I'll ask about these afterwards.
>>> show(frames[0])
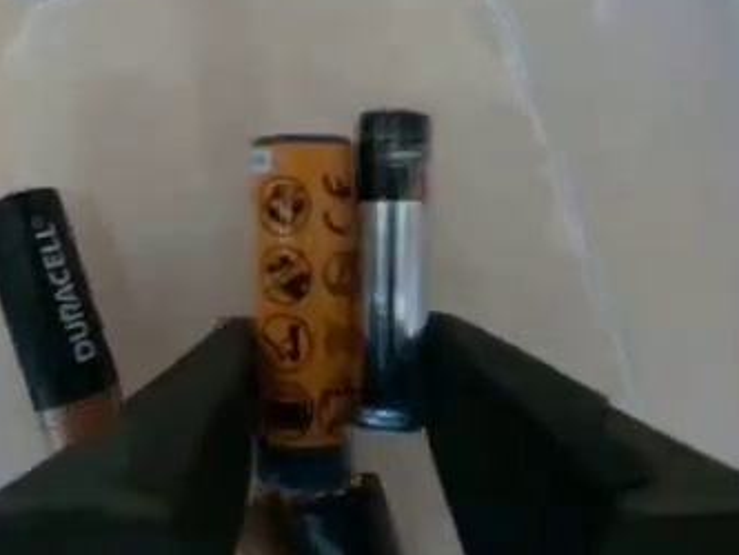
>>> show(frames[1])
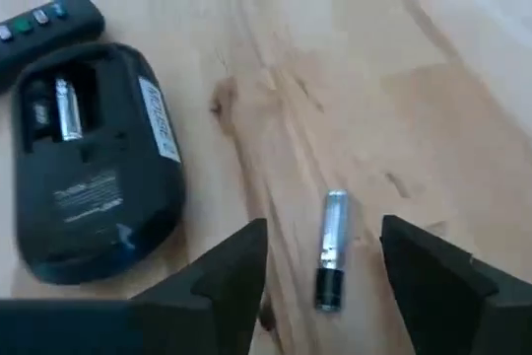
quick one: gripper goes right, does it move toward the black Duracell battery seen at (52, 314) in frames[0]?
No.
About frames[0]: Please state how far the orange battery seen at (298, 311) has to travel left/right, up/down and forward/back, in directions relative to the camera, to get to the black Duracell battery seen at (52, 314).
0.037 metres to the left / 0.002 metres down / 0.013 metres forward.
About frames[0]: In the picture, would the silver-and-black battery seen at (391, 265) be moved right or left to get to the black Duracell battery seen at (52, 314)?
Left.
